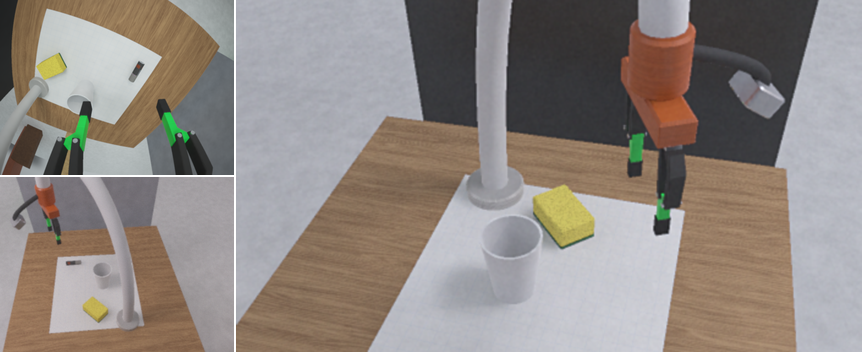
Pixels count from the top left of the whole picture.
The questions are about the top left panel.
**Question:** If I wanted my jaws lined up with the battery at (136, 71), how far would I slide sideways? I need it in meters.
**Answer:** Estimate: 0.055 meters to the right.

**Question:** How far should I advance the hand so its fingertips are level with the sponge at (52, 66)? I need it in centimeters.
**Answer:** About 20.4 centimeters, forward only.

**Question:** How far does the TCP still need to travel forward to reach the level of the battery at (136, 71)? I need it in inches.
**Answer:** 8.5 inches more.

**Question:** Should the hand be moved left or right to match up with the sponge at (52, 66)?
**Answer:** Left, as far as I can tell.

